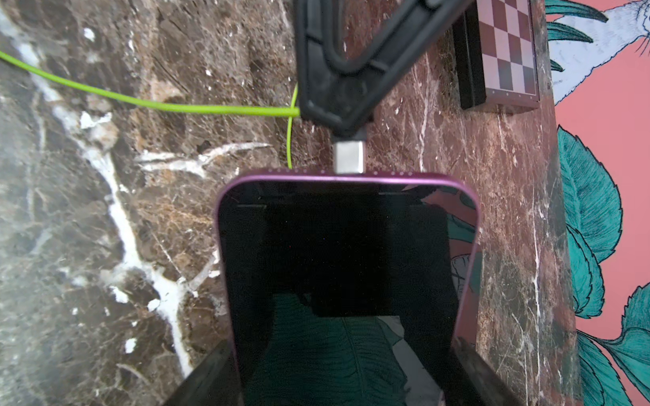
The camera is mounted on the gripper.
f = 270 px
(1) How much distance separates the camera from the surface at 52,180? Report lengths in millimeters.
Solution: 127
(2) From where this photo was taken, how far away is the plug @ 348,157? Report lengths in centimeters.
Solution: 6.8
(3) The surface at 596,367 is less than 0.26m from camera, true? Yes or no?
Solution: no
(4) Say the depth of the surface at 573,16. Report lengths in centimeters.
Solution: 43.3
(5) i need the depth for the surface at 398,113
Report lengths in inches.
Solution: 9.6
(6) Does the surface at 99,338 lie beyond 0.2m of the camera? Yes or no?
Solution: no
